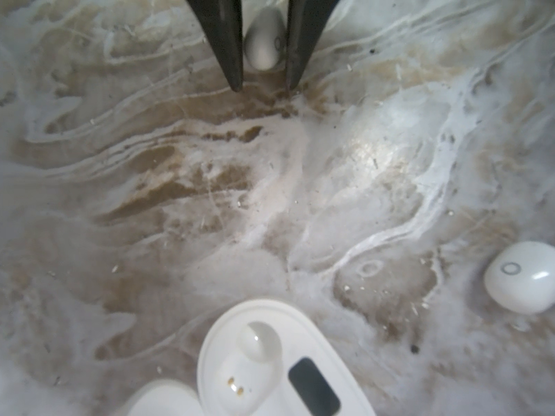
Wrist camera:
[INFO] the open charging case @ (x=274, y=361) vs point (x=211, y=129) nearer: The open charging case @ (x=274, y=361)
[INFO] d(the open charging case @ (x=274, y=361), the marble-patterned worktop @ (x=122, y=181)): 9 cm
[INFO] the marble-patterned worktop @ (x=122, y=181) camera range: 10 cm
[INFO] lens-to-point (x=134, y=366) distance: 8 cm
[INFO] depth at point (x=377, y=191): 9 cm
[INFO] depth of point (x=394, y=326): 8 cm
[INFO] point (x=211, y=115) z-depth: 10 cm
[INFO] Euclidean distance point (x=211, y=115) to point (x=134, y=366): 10 cm
